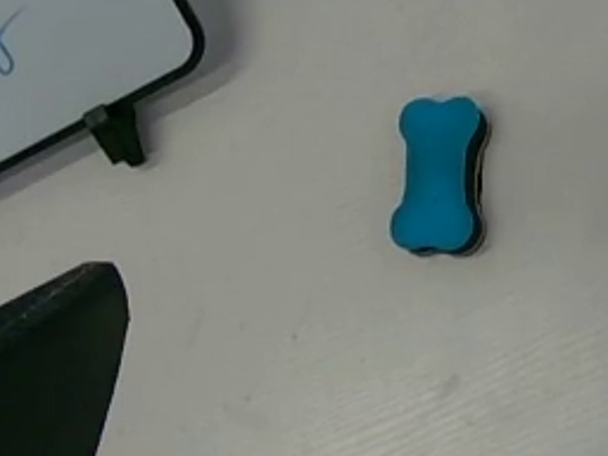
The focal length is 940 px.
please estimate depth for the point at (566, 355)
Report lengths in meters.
0.397

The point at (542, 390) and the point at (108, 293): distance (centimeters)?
28.9

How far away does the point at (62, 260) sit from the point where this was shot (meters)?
0.521

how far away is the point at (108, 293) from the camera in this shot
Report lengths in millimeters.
148

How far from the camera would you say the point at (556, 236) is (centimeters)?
40.9

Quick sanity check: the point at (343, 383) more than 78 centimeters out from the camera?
no

